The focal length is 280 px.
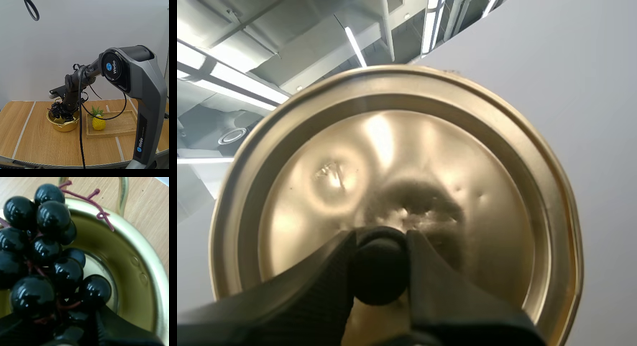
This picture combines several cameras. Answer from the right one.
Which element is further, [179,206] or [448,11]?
[448,11]

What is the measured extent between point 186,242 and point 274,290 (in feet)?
1.619

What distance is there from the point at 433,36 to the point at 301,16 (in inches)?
69.52

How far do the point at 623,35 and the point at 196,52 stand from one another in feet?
6.559

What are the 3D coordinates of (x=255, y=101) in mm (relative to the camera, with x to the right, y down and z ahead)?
(-1388, -619, 2459)

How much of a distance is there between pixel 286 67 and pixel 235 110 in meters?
0.771

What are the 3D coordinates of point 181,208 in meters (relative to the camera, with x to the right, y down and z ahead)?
(-2.003, 0.327, 2.405)

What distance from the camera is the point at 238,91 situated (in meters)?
2.131

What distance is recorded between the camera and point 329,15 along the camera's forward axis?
2.190 m

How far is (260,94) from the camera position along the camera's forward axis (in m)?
2.437

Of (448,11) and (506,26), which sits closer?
(506,26)

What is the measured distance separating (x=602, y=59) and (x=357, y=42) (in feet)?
10.501

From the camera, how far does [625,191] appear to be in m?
0.396

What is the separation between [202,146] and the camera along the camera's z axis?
319.8 cm

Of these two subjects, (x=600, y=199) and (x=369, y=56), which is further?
(x=369, y=56)

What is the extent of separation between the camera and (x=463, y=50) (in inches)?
17.67

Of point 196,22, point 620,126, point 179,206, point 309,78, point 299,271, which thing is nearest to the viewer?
point 299,271

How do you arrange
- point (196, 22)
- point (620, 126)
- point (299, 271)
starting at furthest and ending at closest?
point (196, 22), point (620, 126), point (299, 271)

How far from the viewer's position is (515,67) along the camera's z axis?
427 mm

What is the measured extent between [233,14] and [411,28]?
2.584 metres

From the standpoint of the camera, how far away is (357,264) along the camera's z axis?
115mm

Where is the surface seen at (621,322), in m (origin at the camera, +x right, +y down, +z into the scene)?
(0.290, 0.210, 0.385)

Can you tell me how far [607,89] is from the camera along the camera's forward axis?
0.402 meters
